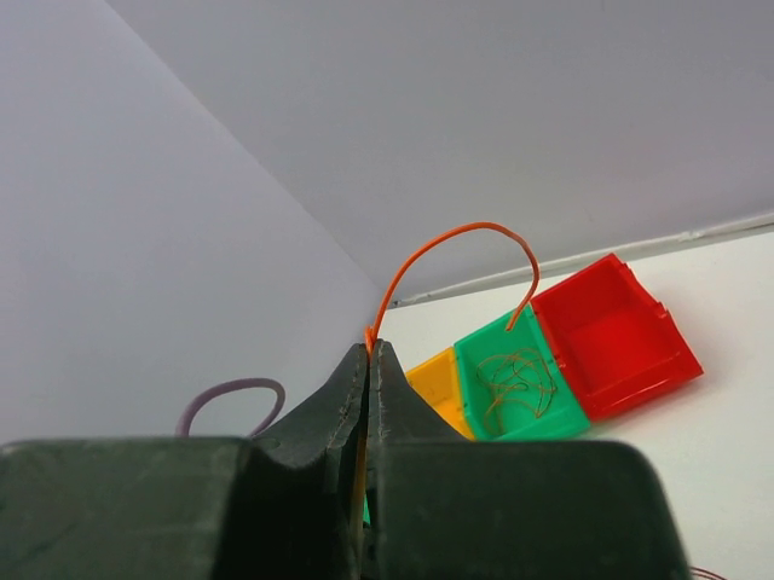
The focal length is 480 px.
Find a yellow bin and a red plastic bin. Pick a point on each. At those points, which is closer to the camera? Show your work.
Yellow bin: at (433, 380), depth ≈ 69.2 cm
Red plastic bin: at (622, 353), depth ≈ 56.3 cm
Compare the depths: 56.3 < 69.2
Closer to the camera: red plastic bin
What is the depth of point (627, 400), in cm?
48.6
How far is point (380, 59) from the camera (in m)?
0.67
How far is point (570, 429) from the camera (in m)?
0.51
